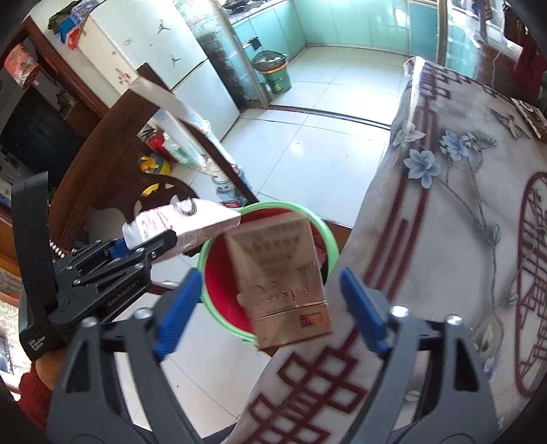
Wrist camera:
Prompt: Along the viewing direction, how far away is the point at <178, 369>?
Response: approximately 35.5 inches

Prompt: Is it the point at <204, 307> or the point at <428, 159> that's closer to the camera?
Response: the point at <428, 159>

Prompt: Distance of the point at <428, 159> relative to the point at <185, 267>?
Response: approximately 50.4 inches

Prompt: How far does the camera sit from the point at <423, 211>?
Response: approximately 8.2 inches

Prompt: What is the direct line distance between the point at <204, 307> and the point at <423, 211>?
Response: approximately 44.1 inches

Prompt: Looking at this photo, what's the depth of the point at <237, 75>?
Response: approximately 54.9 inches

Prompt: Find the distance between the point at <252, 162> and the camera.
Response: approximately 53.7 inches

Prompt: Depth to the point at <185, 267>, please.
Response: approximately 46.6 inches

